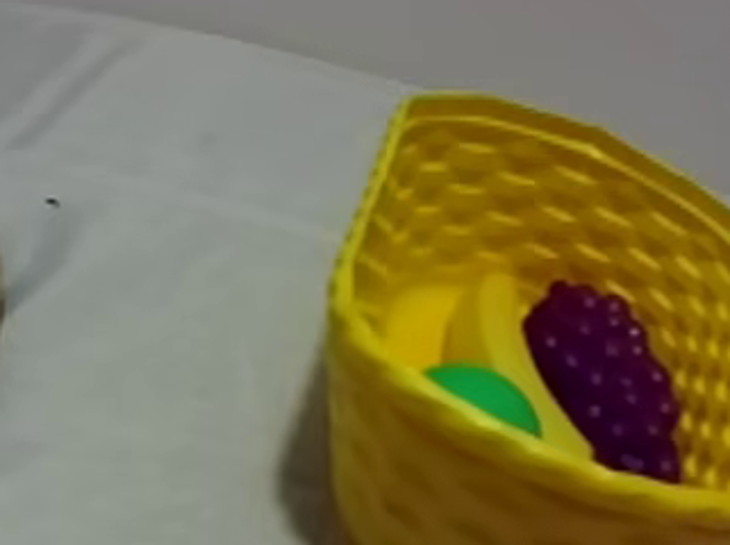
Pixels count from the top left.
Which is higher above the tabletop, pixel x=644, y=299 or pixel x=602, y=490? Pixel x=602, y=490.
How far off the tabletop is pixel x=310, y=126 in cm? Approx. 0.0 centimeters.
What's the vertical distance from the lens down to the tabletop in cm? Approx. 26.9 centimeters.
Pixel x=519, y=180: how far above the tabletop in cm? Approx. 7.0 centimeters.
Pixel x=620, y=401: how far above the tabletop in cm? Approx. 3.9 centimeters.
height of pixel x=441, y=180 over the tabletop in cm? Approx. 6.6 centimeters.
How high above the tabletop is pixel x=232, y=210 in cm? Approx. 0.0 centimeters.
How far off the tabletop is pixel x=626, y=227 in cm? Approx. 6.6 centimeters.
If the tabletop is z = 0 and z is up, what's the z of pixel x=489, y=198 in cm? Approx. 5.8 centimeters.
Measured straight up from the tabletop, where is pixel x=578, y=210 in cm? Approx. 6.4 centimeters.
